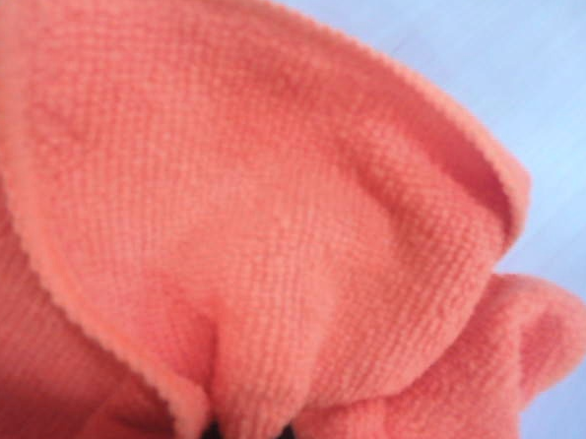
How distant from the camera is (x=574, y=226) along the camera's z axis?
138mm

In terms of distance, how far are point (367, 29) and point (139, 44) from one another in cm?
5.7

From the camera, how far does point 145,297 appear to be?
3.50 inches

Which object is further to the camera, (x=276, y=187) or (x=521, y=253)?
(x=521, y=253)

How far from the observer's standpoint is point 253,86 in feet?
0.301

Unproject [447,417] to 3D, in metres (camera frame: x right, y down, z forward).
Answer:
(0.034, 0.044, 0.099)

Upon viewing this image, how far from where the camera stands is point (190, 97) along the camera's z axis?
0.296ft

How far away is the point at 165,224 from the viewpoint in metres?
0.091

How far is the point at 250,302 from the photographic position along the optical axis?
83 millimetres

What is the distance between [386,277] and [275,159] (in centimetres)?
3.4

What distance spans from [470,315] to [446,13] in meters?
0.081

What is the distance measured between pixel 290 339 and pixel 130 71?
59 millimetres

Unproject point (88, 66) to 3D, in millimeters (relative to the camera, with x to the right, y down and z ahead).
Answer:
(-38, -28, 84)

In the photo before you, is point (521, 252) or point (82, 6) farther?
point (521, 252)

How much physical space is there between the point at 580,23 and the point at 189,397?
157 mm

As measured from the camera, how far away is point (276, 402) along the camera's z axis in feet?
0.261

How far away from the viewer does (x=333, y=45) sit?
9.1 centimetres

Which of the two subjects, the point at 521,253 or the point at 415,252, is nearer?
the point at 415,252

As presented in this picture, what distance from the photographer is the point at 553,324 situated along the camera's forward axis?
0.336ft

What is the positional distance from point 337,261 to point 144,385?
43 mm

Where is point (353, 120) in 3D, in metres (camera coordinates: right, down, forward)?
(0.013, -0.021, 0.094)
